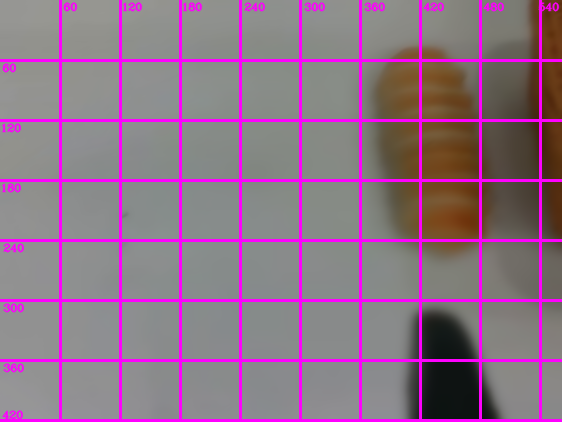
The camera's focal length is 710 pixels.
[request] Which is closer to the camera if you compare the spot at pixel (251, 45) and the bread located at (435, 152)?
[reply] The bread located at (435, 152)
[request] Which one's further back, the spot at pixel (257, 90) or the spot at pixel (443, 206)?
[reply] The spot at pixel (257, 90)
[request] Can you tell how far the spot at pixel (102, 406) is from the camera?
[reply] 0.433 m
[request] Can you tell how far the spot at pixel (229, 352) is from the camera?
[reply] 0.447 m
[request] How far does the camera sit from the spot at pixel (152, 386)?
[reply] 0.438 m
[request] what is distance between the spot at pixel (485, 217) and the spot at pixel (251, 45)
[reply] 0.211 m
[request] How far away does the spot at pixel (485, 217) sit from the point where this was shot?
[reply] 0.488 m
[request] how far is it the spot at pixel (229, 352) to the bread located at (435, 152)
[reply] 0.184 m
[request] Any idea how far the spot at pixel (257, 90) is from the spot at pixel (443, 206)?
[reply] 0.162 m
